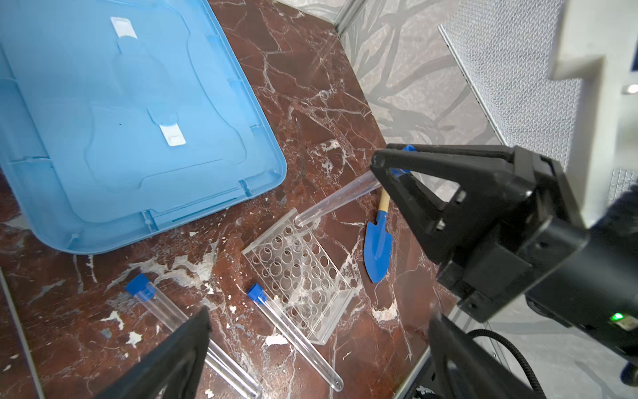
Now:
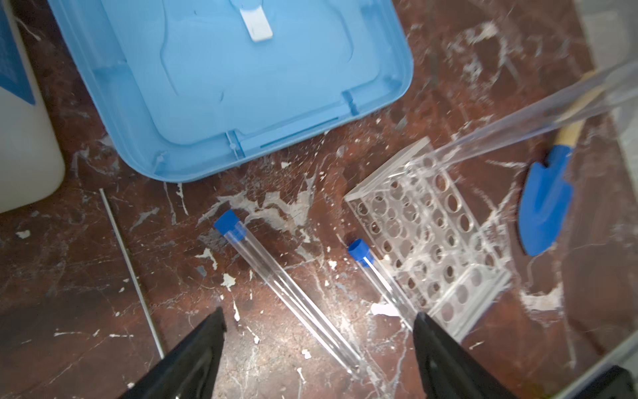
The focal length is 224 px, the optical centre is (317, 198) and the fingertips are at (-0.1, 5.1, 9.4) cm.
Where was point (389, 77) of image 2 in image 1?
[273, 171]
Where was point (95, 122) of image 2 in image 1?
[3, 206]
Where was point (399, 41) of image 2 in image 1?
[277, 148]
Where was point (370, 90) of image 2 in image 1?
[259, 179]
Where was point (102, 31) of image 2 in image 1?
[26, 134]
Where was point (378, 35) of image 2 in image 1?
[264, 145]
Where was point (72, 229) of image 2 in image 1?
out of view
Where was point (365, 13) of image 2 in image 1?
[253, 130]
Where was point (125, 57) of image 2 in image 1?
[48, 153]
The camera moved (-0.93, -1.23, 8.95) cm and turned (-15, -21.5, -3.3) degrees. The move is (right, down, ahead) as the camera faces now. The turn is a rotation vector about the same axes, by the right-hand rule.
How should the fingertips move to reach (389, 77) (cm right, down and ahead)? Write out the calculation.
Same point in image 1: (273, 171)
Lens distortion: small, but non-square pixels can throw off triangulation
Depth: about 21.3 cm
Right of the camera: about 6.9 cm
Down from the camera: about -10.8 cm
Offset = (right, down, depth) - fingertips = (6.9, -10.8, 21.3) - (-0.1, 5.1, 9.4) = (7.0, -15.9, 11.9) cm
Between the fingers? no
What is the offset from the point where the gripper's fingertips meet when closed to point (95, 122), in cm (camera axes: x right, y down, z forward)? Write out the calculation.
Same point in image 1: (3, 206)
Lens distortion: small
With the camera's turn undone = (3, 206) rotated by (15, 21.5, 3.3) degrees = (168, 142)
Disparity in x = 168 - 95 = 73 px
Pixels from centre = 168 - 317 = -149 px
Depth = (focal length * move right - pixels from centre * move ahead) / disparity = (224 * (-0.93) - (-149) * 8.95) / 73 = (-208.32 - (-1333.55)) / 73 = 1125.23 / 73 = 15.4 cm
Right of the camera: about -15.3 cm
Down from the camera: about -4.9 cm
Offset = (right, down, depth) - fingertips = (-15.3, -4.9, 15.4) - (-0.1, 5.1, 9.4) = (-15.2, -10.0, 6.0) cm
Between the fingers? no
